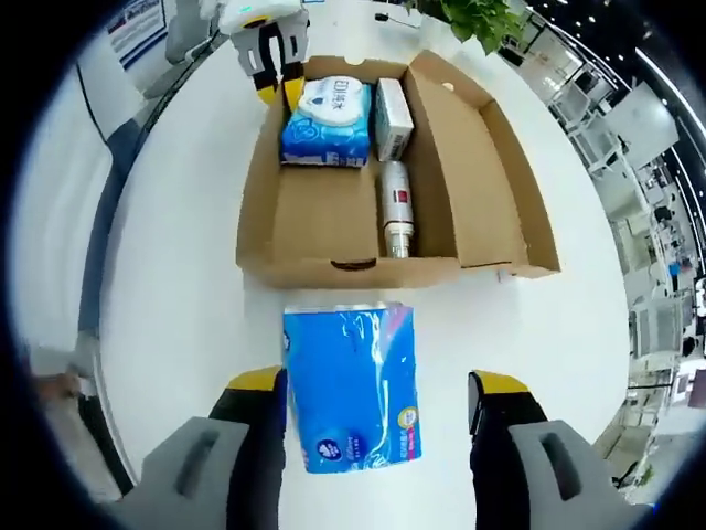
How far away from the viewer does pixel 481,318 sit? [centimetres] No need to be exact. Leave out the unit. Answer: 25
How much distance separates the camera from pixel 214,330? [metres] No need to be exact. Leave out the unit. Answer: 0.19
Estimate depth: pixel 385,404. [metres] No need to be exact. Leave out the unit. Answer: 0.14
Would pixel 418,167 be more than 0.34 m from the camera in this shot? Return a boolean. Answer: False
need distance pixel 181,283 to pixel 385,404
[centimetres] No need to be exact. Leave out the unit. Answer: 23
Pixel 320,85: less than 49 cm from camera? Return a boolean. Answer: True
